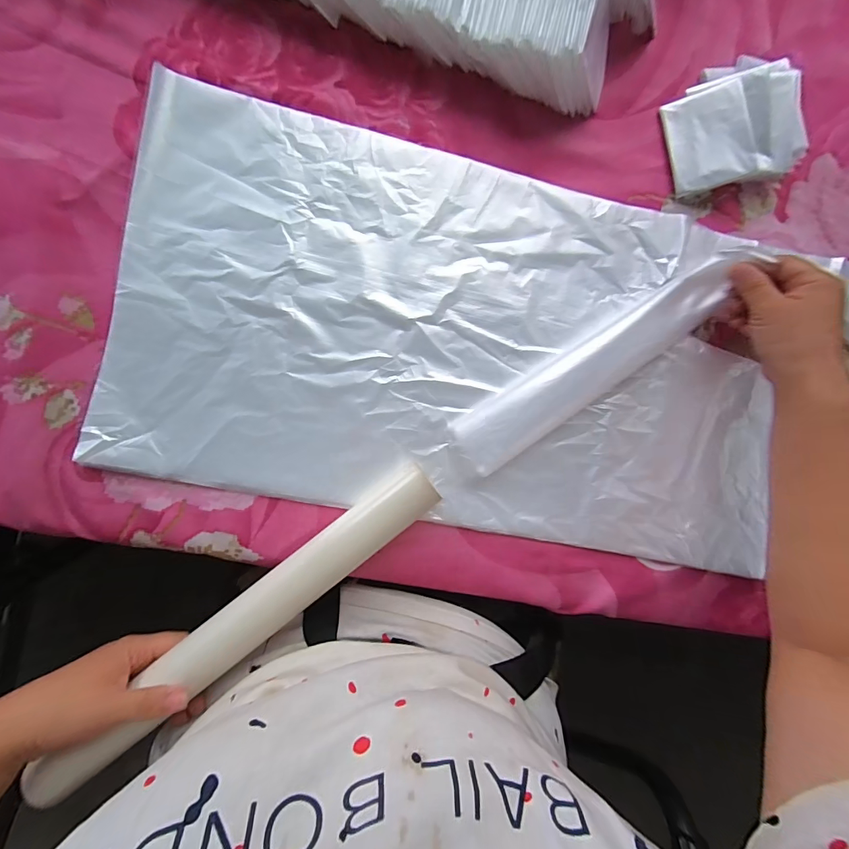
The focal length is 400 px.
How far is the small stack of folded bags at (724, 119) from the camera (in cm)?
35.3
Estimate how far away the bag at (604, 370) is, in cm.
33.9
